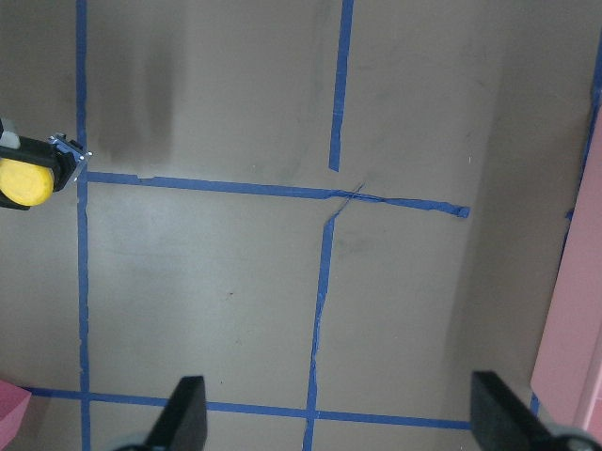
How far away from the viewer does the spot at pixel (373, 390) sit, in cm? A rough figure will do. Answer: It's 46 cm away.
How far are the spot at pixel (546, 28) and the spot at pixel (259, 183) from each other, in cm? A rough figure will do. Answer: Roughly 30 cm.
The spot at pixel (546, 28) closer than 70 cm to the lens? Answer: yes
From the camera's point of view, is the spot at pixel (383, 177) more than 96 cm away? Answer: no
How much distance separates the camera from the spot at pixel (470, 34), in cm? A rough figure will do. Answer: 39 cm, roughly.
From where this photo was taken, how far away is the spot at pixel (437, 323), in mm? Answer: I'd say 443 mm.
